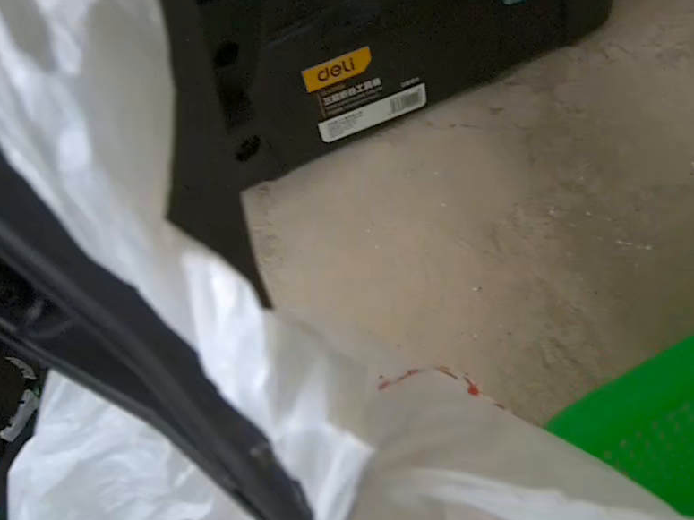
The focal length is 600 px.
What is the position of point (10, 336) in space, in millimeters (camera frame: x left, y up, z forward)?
(63, -14, 112)

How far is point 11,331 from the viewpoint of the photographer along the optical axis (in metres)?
0.110

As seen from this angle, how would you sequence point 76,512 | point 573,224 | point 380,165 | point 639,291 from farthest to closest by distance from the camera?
point 380,165 → point 573,224 → point 639,291 → point 76,512

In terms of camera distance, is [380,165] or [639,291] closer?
[639,291]

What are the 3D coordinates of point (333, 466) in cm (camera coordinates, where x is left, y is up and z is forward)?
(0.2, -2.5, 7.6)

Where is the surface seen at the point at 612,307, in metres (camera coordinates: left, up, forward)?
(-0.158, -0.027, 0.358)

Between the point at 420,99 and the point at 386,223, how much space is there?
0.100 metres

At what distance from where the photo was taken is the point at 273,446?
0.256 feet

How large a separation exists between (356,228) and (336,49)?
116 mm

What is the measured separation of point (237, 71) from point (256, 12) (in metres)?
0.014

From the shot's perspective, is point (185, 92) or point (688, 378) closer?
point (185, 92)

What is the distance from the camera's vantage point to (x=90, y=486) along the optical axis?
0.431 feet

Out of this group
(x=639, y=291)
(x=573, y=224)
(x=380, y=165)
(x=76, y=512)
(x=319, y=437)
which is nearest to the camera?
(x=319, y=437)

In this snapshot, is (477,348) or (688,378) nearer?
(688,378)

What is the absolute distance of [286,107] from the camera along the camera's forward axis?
1.453ft

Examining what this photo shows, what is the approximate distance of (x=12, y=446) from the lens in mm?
421

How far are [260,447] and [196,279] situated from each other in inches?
0.89

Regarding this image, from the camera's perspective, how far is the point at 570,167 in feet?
1.378

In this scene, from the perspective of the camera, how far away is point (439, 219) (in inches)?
16.93

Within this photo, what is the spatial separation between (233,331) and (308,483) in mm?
22

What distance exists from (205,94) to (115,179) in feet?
0.073

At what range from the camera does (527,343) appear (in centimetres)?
36.2

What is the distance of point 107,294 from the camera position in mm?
76
